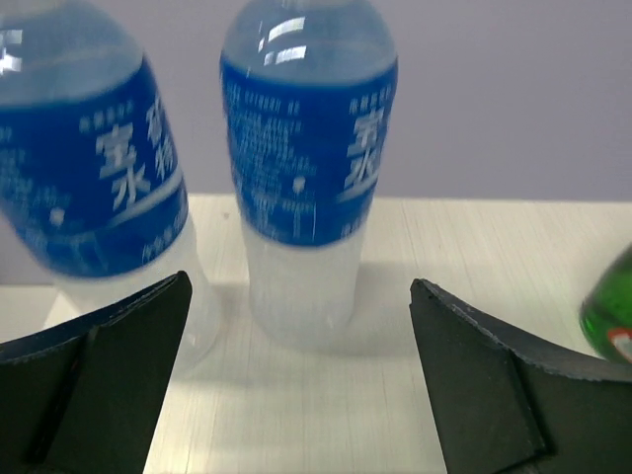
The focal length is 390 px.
Of the point at (589, 80) and the point at (147, 139), which sits deeper in the scene?
The point at (589, 80)

Distance, the point at (589, 80) to the point at (18, 77) (cm)?
32.0cm

Say which is more distant from the camera: the point at (18, 77) or the point at (234, 208).
The point at (234, 208)

Is the point at (75, 69) or is the point at (300, 239) the farther one from the camera?
The point at (300, 239)

Estimate the camera's range to the point at (374, 227). [cm]
29.6cm

Estimate the distance that separates the point at (147, 139) and the point at (374, 227). [cm]
20.3cm

